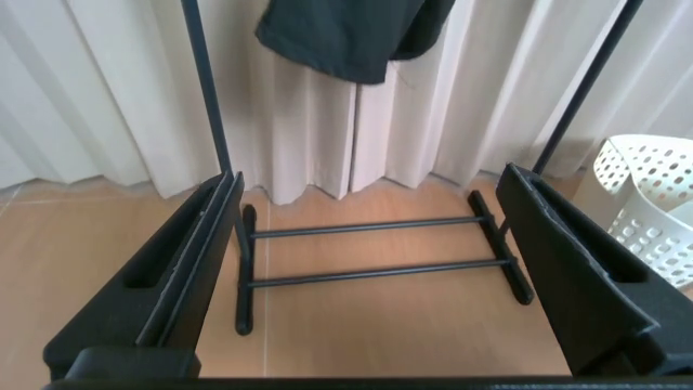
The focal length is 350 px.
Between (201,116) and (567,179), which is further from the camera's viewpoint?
(567,179)

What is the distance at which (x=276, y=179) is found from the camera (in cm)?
111.3

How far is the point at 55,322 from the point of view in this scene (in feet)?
2.91

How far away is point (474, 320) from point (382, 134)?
1.961 ft

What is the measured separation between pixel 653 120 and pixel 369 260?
109.0 centimetres

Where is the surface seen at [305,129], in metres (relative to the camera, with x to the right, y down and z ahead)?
(-0.116, -0.200, 1.067)

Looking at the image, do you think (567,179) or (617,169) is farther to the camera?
(567,179)

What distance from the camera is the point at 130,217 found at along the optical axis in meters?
1.15

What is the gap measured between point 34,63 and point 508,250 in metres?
1.37

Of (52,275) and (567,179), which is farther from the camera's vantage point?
(567,179)

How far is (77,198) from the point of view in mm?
1205

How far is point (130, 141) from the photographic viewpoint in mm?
1040

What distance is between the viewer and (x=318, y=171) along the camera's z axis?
3.864 feet

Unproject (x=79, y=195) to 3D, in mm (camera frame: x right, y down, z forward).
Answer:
(-923, 0, 1212)

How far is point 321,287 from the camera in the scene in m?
0.99

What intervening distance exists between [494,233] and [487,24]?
0.61 metres

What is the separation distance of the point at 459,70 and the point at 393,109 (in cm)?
21.9

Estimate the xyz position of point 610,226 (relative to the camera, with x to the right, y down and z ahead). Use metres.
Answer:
(0.679, 0.081, 0.889)

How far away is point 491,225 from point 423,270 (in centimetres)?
29.1

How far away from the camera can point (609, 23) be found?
0.91 metres

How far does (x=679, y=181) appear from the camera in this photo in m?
1.04
